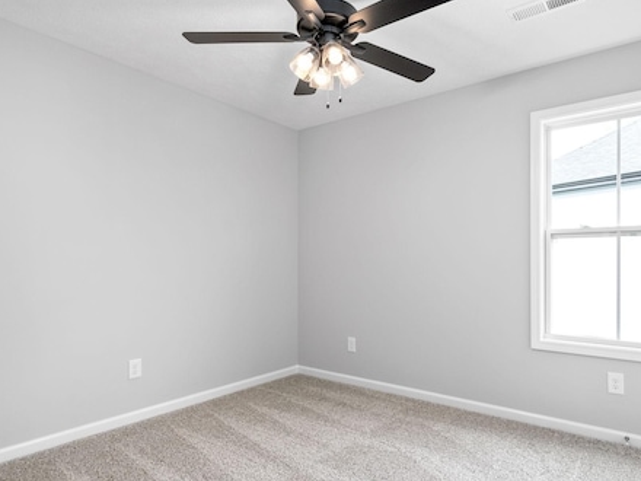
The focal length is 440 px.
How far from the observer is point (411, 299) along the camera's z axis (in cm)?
358

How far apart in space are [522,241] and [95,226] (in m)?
2.89

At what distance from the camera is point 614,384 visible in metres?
2.53

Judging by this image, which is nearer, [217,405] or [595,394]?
[595,394]

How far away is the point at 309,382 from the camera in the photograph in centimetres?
403

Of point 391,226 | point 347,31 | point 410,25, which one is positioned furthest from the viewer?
point 391,226

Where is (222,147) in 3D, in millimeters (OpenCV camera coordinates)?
(-802, -765, 3801)

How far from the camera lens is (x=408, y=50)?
282 centimetres

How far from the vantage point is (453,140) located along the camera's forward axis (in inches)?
132

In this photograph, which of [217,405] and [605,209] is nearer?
[605,209]

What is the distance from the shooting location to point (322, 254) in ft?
13.9

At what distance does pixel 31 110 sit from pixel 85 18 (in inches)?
24.9

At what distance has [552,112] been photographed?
2856mm

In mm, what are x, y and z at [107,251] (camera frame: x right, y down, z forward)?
(-1410, 81, 3087)

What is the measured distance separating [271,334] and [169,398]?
1.09 m

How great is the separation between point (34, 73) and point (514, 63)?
9.85 feet

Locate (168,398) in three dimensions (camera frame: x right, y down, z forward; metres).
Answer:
(-1.13, 1.19, 3.36)

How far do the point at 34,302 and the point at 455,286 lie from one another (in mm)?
2787

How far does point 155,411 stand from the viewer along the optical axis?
3268 mm

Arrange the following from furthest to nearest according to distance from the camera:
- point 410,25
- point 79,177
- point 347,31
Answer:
point 79,177 > point 410,25 > point 347,31

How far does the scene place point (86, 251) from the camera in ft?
9.81

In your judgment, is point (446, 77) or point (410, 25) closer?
point (410, 25)

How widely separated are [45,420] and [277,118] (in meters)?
2.89
